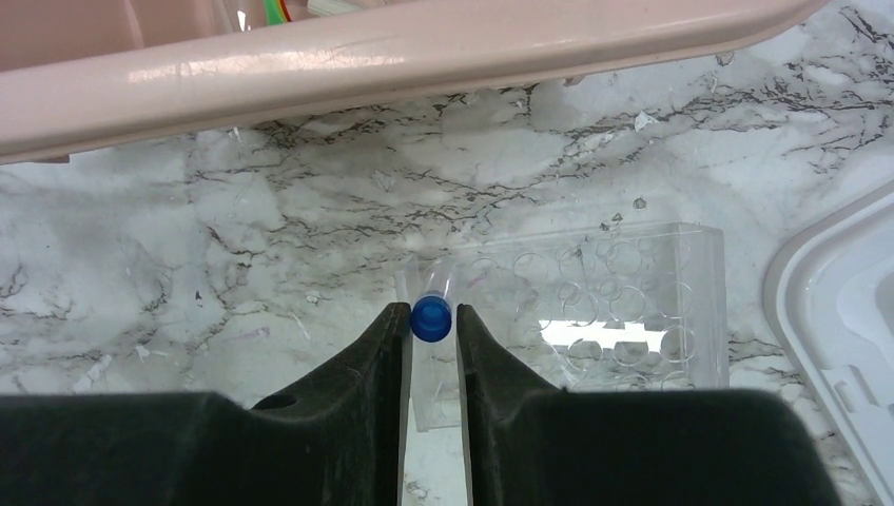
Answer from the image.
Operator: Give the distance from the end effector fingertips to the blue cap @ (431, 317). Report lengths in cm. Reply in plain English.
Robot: Estimated at 1.3 cm.
